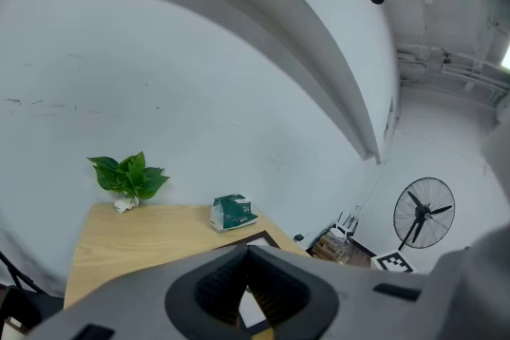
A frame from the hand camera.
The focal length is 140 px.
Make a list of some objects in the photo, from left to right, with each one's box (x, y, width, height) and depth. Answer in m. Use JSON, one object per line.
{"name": "green potted plant", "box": [88, 152, 81, 61], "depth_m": 0.298}
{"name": "green tissue pack", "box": [210, 195, 47, 38], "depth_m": 0.428}

